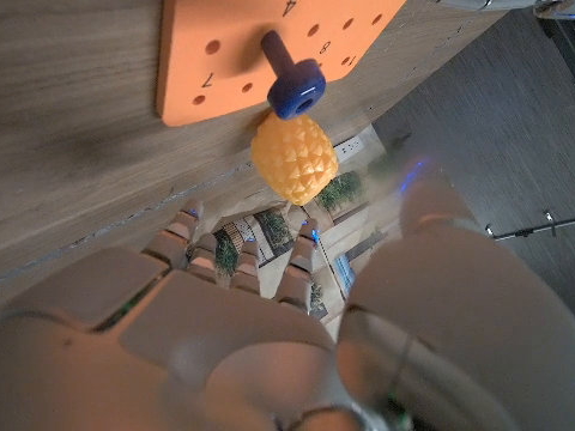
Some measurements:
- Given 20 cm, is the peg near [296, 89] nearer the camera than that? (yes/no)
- yes
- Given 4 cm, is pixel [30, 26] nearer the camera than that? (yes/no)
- no
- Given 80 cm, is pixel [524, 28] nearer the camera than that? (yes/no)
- no
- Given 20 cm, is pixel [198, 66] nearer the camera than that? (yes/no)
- yes
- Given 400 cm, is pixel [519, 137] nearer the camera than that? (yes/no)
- yes
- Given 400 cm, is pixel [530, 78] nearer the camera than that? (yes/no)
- yes
